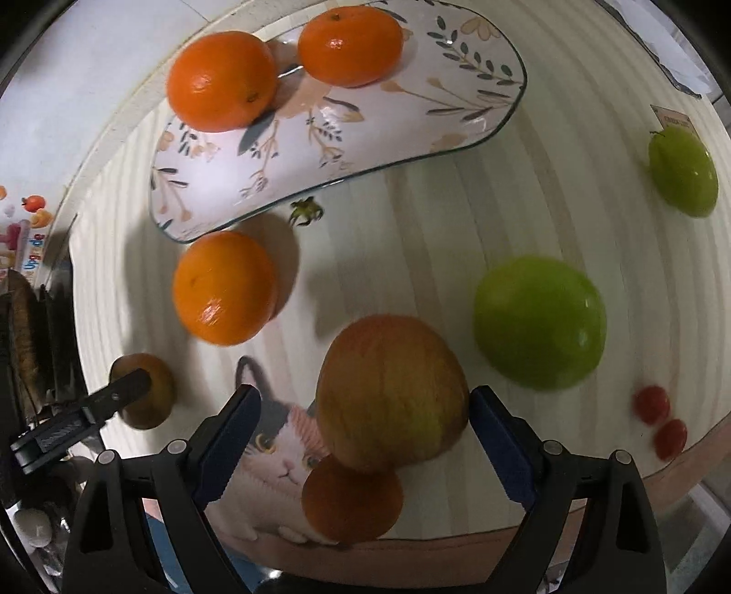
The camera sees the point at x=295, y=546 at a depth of 0.18 m.
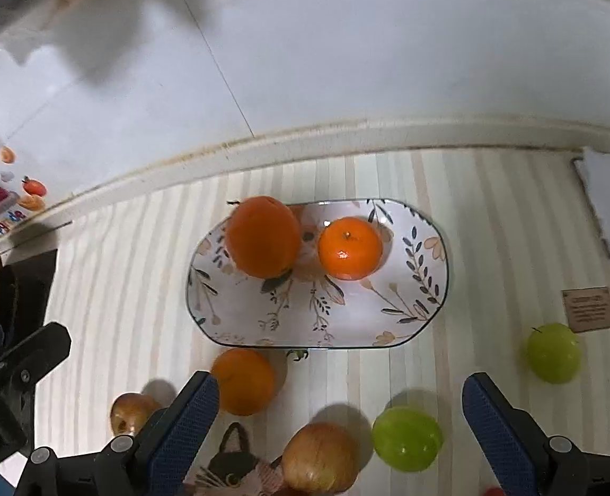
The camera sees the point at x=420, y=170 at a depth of 0.37 m.
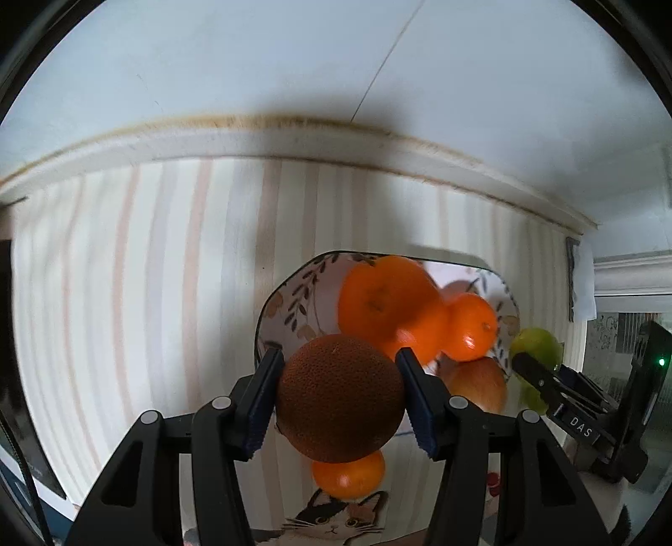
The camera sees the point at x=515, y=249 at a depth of 0.28 m.
